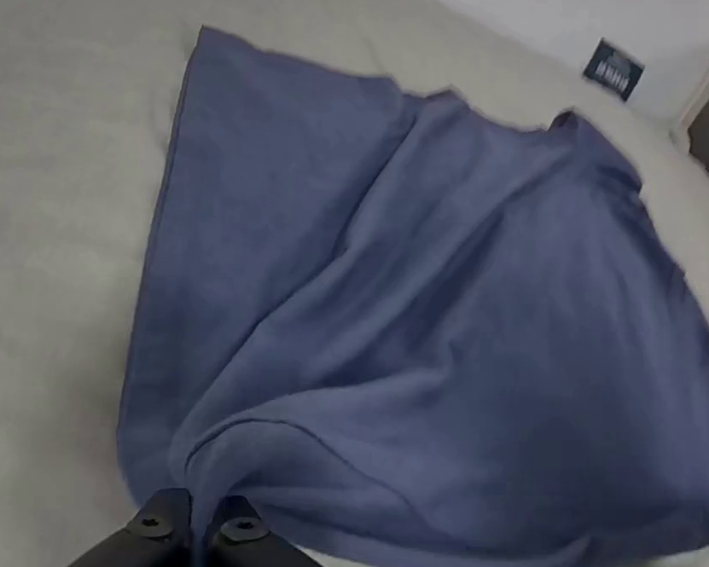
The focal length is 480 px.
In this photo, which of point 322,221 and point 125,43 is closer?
point 322,221

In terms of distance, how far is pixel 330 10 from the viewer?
24.32 inches

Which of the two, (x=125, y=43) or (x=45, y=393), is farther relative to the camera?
(x=125, y=43)

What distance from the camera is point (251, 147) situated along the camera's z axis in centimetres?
34.0

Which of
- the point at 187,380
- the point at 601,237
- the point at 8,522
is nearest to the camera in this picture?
the point at 8,522

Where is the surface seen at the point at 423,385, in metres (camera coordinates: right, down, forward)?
(0.040, 0.056, 0.269)

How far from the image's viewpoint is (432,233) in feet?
1.156

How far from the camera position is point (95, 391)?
19.4 cm

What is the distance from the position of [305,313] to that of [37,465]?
0.512ft

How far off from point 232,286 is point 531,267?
0.835 ft

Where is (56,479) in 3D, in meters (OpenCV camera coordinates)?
(-0.119, 0.085, 0.164)

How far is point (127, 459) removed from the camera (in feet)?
0.594

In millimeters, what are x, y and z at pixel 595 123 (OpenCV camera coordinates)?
(466, -285, 830)

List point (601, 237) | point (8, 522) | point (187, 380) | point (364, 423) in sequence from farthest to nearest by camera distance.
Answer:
point (601, 237) → point (364, 423) → point (187, 380) → point (8, 522)

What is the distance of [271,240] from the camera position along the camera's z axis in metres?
0.293

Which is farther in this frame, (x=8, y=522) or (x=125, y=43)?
(x=125, y=43)

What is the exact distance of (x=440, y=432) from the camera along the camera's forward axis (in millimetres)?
263

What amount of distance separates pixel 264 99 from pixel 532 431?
12.74 inches

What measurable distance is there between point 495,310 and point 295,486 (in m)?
0.197

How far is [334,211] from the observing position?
1.089ft

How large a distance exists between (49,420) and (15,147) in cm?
19.0

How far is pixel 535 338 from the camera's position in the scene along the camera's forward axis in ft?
1.153

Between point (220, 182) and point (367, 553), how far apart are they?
0.236 metres
